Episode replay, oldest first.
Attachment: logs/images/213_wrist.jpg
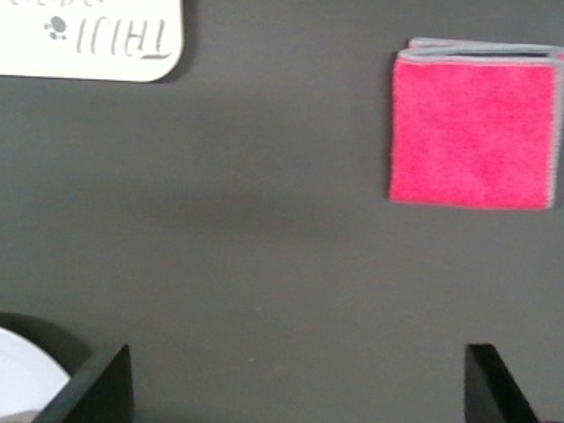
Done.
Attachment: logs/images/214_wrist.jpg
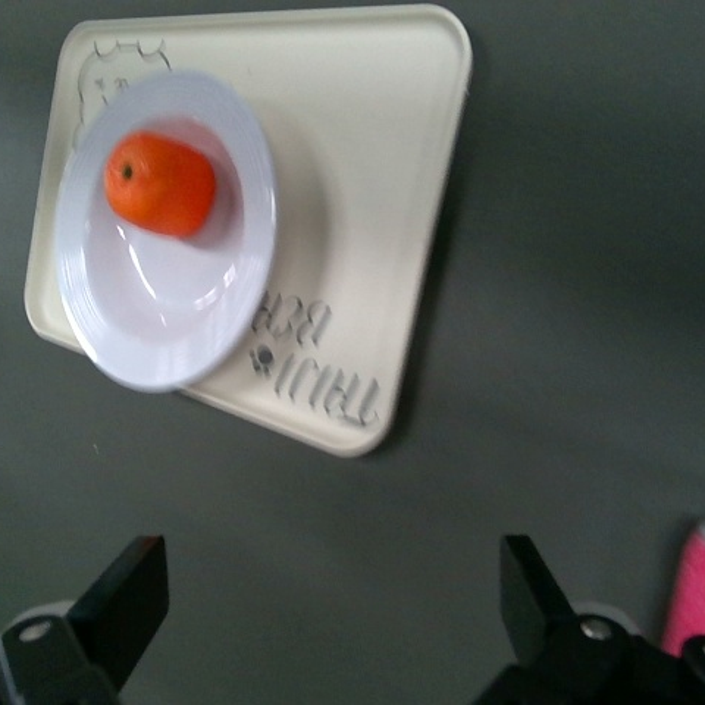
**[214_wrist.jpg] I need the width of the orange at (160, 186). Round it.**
7 cm

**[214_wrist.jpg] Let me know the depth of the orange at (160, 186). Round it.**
37 cm

